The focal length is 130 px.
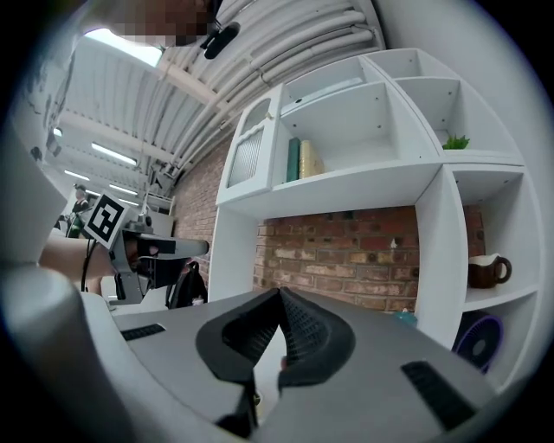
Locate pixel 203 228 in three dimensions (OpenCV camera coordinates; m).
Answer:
(-0.823, 0.071, 1.329)

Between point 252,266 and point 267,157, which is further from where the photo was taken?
point 252,266

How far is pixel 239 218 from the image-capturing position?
62.7 cm

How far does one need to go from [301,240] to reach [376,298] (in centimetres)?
41.7

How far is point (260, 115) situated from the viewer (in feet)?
1.75

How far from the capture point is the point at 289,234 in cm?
68.7

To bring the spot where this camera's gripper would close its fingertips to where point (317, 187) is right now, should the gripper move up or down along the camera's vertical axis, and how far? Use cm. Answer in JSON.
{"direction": "up", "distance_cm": 14.4}

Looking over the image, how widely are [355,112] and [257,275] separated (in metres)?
0.93

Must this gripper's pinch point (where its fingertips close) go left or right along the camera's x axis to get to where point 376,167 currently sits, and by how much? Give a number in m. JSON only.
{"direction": "right", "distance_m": 0.207}

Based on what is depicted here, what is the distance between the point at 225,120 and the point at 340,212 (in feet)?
5.89

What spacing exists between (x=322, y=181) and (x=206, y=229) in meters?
1.33

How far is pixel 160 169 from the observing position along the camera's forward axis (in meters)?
2.66

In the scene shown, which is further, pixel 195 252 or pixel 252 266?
pixel 252 266

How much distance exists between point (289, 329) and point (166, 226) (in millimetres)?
2884

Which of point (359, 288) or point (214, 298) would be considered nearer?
point (359, 288)

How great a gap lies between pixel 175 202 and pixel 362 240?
3.51 meters

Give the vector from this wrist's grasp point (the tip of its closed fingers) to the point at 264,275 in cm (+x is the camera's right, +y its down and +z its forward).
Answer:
(-7.5, 25.6, 61.9)

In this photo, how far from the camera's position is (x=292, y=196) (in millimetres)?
400

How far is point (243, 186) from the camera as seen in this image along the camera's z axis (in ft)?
1.43

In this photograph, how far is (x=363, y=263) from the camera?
1.496ft

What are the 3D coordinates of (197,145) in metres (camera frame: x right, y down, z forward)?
(-1.319, -1.256, 1.763)

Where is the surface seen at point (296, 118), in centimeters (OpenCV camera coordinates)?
(7.1, -41.1, 43.8)

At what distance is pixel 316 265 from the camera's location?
0.57 metres

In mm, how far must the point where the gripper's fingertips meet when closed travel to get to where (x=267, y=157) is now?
385

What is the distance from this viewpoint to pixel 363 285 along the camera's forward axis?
437mm

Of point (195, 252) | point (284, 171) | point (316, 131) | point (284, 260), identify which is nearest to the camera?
point (195, 252)

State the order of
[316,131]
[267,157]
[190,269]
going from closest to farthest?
[267,157]
[316,131]
[190,269]
